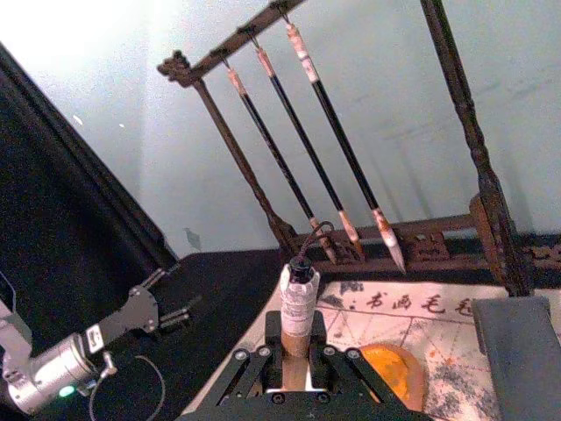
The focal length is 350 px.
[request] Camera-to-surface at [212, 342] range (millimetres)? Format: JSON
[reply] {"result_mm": 548}
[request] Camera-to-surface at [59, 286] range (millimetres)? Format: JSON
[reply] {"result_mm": 877}
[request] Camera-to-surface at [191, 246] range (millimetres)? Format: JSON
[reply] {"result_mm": 945}
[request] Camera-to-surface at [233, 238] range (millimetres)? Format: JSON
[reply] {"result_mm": 793}
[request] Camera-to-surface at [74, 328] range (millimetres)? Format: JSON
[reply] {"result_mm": 887}
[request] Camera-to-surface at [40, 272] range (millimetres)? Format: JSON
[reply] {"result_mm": 857}
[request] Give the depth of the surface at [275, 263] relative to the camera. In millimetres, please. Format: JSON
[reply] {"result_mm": 656}
